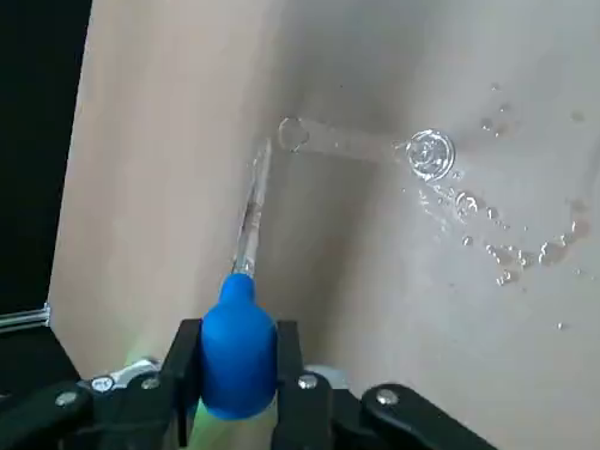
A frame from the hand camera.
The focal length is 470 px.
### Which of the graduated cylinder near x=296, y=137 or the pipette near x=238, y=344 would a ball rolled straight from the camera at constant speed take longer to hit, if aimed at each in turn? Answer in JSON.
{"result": "the graduated cylinder"}

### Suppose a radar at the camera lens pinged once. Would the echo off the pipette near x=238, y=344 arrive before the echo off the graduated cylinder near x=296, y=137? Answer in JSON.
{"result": "yes"}

